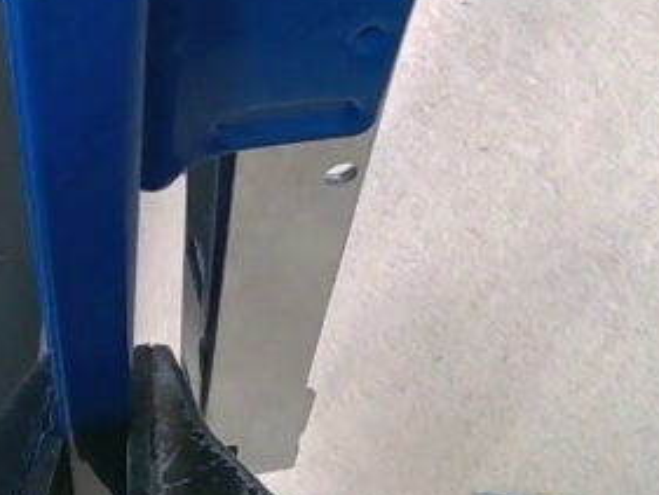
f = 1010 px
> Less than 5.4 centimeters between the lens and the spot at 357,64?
No.
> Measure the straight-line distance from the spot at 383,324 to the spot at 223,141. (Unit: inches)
Roughly 5.1 inches in a straight line.
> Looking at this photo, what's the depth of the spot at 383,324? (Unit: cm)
Close to 22.5 centimeters.
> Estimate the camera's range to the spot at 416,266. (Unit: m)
0.225 meters or so.
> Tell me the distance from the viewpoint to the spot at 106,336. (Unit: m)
Roughly 0.101 meters.
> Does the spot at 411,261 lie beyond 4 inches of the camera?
Yes.
